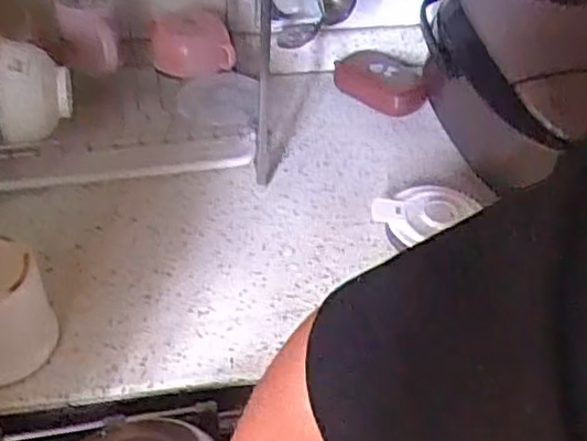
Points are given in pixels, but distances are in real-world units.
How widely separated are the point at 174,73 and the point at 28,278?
36.5 cm

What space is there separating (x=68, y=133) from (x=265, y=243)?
25.6 cm

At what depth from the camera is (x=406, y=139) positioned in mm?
946

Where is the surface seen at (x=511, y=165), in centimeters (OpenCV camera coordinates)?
(25.8, -6.5, 85.5)

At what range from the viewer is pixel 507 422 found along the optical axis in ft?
0.85

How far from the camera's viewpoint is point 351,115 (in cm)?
97.8

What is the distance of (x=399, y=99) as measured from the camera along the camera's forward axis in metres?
0.97

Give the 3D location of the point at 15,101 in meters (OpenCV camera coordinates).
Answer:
(-0.300, -0.128, 0.762)

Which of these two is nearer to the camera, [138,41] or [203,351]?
[203,351]

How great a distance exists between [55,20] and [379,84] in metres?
0.44

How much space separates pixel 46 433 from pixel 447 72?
0.64 metres

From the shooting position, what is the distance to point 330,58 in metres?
1.05

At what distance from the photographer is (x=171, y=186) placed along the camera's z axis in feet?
2.78

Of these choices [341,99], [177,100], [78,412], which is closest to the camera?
[78,412]

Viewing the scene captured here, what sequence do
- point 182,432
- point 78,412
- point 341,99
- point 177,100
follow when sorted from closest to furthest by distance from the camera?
point 182,432 < point 78,412 < point 177,100 < point 341,99

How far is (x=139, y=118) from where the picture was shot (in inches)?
32.61

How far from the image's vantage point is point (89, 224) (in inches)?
31.49

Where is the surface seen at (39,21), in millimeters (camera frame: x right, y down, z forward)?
(-285, -222, 791)

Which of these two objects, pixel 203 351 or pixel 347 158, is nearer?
pixel 203 351

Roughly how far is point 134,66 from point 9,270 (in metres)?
0.34

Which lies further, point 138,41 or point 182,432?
point 138,41

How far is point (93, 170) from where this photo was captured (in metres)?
0.82

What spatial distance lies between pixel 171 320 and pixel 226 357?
0.236 ft
